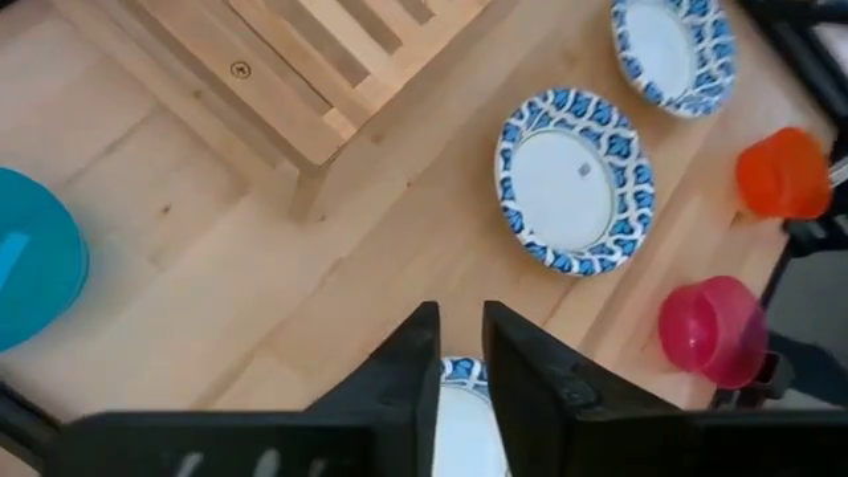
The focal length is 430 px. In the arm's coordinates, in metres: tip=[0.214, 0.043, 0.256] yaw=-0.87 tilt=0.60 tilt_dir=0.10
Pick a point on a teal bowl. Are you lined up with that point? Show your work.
Teal bowl: pixel (43, 243)
Going straight down, the gripper lands at: (325, 308)
Error right in the image ≈ -0.193 m
Error up in the image ≈ 0.045 m
Image right, in the arm's axes = (cos(yaw), sin(yaw)) = (cos(-0.87), sin(-0.87)) = (0.645, -0.764)
Image up, in the arm's axes = (-sin(yaw), cos(yaw)) = (0.764, 0.645)
Move = error right · image right + error up · image up = -0.193 · (0.645, -0.764) + 0.045 · (0.764, 0.645) = (-0.090, 0.176) m
Target = tip + move = (0.214, 0.043) + (-0.090, 0.176) = (0.124, 0.219) m
Distance to move = √((-0.090)² + 0.176²) = 0.198 m
Lined up (within 0.02 m)? 0.198 ≥ 0.02, so no
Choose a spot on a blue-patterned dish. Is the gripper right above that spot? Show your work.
Blue-patterned dish: pixel (573, 180)
Going straight down, the gripper lands at: (325, 308)
Error right in the image ≈ 0.247 m
Error up in the image ≈ 0.129 m
Image right, in the arm's axes = (cos(yaw), sin(yaw)) = (cos(-0.87), sin(-0.87)) = (0.645, -0.764)
Image up, in the arm's axes = (-sin(yaw), cos(yaw)) = (0.764, 0.645)
Move = error right · image right + error up · image up = 0.247 · (0.645, -0.764) + 0.129 · (0.764, 0.645) = (0.258, -0.106) m
Target = tip + move = (0.214, 0.043) + (0.258, -0.106) = (0.472, -0.063) m
Distance to move = √(0.258² + (-0.106)²) = 0.279 m
Lined up (within 0.02 m)? 0.279 ≥ 0.02, so no
